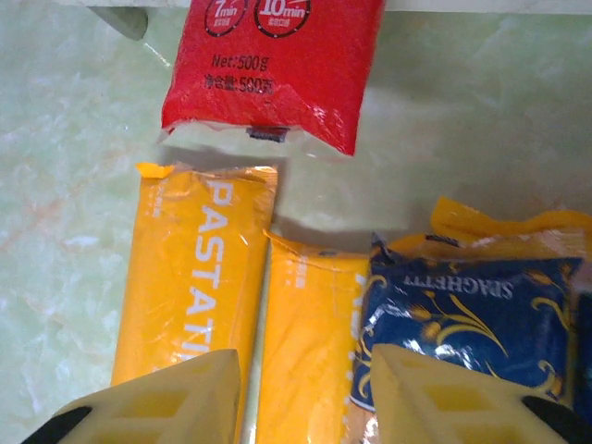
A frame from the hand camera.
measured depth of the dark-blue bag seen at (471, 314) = 136 mm
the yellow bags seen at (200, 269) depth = 198 mm
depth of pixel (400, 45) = 210 mm
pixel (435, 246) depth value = 156 mm
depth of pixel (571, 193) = 176 mm
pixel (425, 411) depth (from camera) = 59 mm
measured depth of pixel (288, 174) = 219 mm
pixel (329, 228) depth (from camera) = 208 mm
